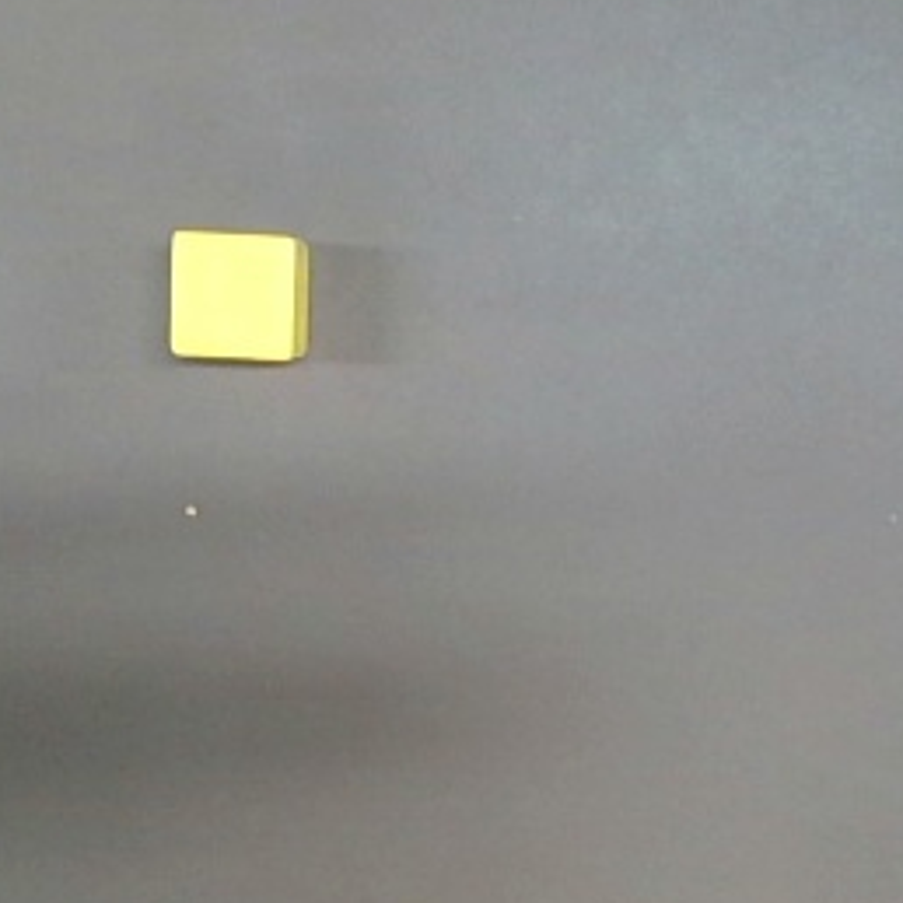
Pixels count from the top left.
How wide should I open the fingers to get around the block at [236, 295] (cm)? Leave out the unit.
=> 6
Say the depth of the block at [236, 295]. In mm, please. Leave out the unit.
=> 541
